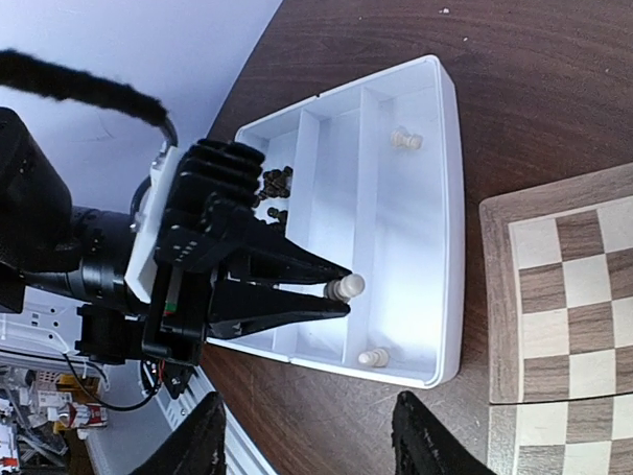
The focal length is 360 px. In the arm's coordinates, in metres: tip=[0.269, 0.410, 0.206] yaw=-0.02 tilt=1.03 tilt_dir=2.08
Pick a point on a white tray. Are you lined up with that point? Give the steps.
White tray: pixel (374, 206)
Spot straight below the gripper: (478, 373)
Gap right in the image ≈ -0.072 m
Gap up in the image ≈ 0.155 m
Image right, in the arm's axes = (cos(yaw), sin(yaw)) = (cos(-0.02), sin(-0.02)) = (1.000, -0.020)
Image up, in the arm's axes = (-sin(yaw), cos(yaw)) = (0.020, 1.000)
Move = gap right × image right + gap up × image up = -0.072 × (1.000, -0.020) + 0.155 × (0.020, 1.000) = (-0.069, 0.156) m
Target = tip + move = (0.269, 0.410) + (-0.069, 0.156) = (0.200, 0.566) m
Distance to move = √((-0.069)² + 0.156²) = 0.171 m
Lined up (within 0.02 m)? 0.171 ≥ 0.02, so no
